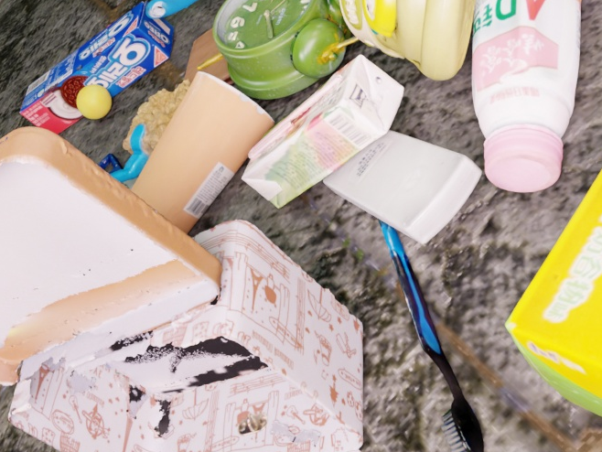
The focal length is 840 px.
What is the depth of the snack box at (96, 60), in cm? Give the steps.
Edges: (30, 122), (166, 21)
Physical size ≈ 20.1 cm
Size in the image = √((166 - 30)² + (122 - 21)²) = 169 px
Depth = focal length × physical size / size in the image = 840 × 20.1 / 169 = 99.9 cm
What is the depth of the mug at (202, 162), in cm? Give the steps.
Edges: (241, 92), (152, 207)
Physical size ≈ 12.1 cm
Size in the image = √((241 - 152)² + (207 - 92)²) = 145 px
Depth = focal length × physical size / size in the image = 840 × 12.1 / 145 = 70.1 cm
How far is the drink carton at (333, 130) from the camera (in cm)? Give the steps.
Edges: (257, 193), (390, 76)
Physical size ≈ 12.4 cm
Size in the image = √((390 - 257)² + (193 - 76)²) = 177 px
Depth = focal length × physical size / size in the image = 840 × 12.4 / 177 = 58.8 cm
